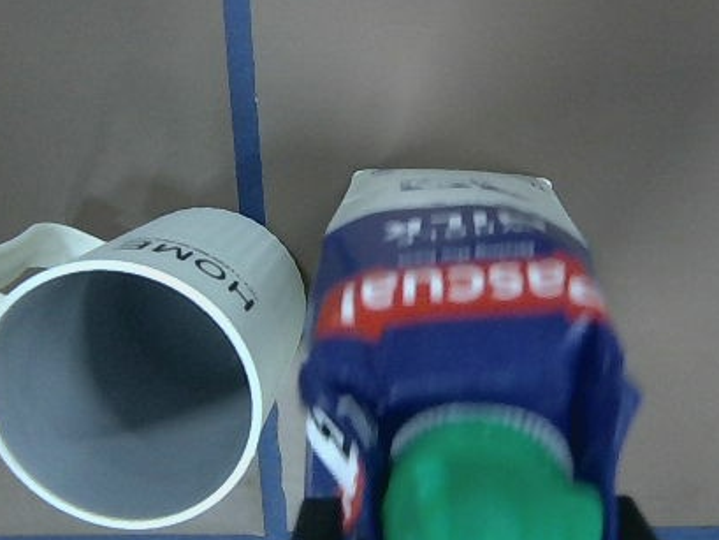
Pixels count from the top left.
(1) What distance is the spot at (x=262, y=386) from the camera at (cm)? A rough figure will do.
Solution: 24 cm.
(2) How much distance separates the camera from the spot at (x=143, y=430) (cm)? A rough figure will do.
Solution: 29 cm.
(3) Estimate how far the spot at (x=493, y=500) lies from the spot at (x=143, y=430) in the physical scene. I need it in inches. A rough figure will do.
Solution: 7 in.
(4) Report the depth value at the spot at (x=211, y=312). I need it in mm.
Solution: 229 mm.
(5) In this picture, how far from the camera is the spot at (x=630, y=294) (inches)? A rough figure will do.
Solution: 12 in.
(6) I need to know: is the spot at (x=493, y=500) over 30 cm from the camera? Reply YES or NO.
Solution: NO.
